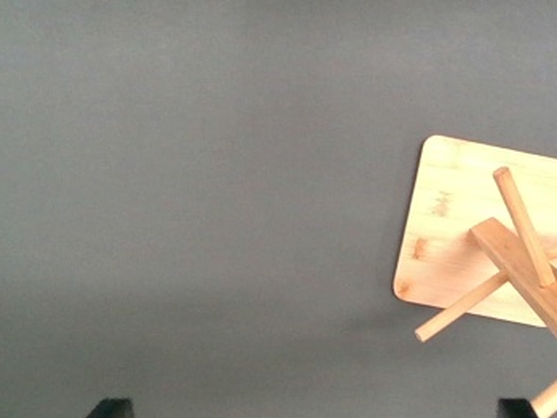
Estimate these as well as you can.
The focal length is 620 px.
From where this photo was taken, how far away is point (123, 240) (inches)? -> 24.6 in
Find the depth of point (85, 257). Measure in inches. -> 24.9 in
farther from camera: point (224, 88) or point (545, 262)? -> point (224, 88)
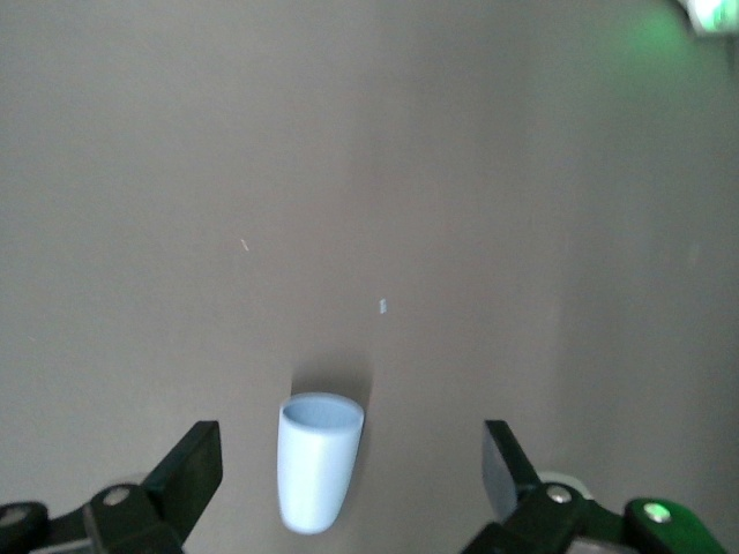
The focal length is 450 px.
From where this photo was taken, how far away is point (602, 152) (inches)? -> 19.8 in
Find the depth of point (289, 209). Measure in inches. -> 17.3 in
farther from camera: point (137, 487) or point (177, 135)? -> point (177, 135)
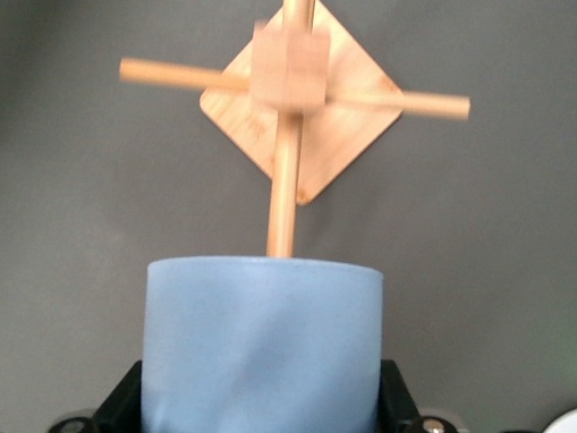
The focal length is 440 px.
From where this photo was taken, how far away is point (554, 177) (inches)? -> 19.0 in
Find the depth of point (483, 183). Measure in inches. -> 19.2 in
